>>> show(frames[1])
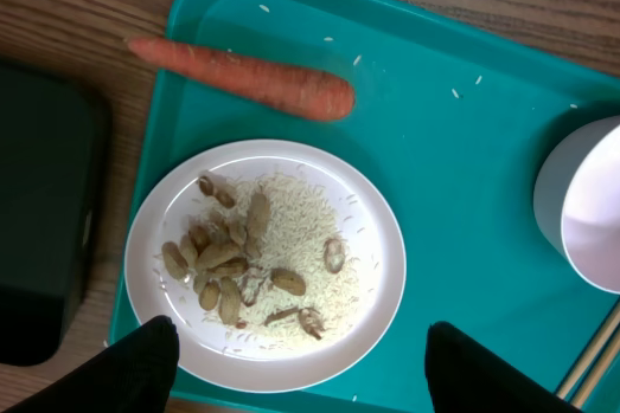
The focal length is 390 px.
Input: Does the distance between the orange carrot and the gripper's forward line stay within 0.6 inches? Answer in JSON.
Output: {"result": false}
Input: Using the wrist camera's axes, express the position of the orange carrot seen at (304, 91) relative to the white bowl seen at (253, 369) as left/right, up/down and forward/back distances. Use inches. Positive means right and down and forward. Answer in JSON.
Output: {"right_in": 1.5, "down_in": -7.4, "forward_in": -2.8}
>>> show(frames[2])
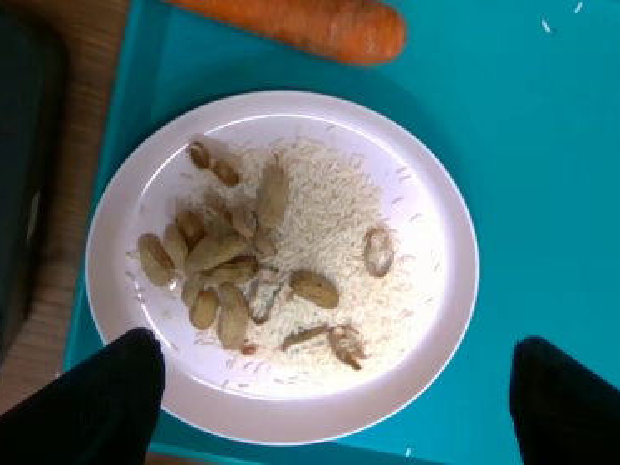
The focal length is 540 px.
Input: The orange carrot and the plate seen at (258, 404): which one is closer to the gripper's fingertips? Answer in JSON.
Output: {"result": "orange carrot"}
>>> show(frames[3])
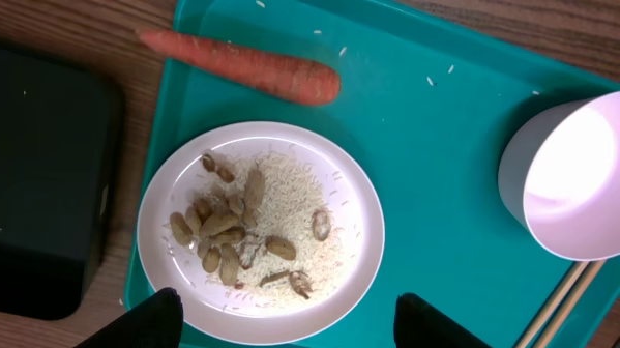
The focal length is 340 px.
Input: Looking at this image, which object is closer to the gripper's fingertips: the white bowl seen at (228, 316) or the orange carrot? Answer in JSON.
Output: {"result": "orange carrot"}
